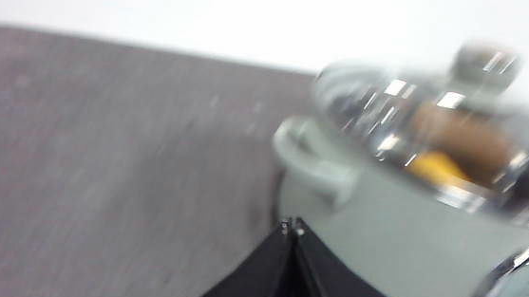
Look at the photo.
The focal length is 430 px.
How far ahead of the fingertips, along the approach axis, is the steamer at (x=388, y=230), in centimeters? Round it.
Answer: 12
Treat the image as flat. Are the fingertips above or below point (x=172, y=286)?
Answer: above
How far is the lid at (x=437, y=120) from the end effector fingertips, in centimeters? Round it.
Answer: 32
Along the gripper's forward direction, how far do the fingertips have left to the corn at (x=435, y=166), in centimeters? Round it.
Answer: 25
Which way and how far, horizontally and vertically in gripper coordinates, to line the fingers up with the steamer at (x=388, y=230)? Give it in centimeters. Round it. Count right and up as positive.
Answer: 6, -7
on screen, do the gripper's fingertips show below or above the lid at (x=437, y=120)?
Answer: below
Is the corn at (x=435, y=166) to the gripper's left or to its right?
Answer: right
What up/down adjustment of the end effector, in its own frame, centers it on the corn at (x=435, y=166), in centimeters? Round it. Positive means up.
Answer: -8
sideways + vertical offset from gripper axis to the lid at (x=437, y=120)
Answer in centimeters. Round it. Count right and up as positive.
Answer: 14, -5
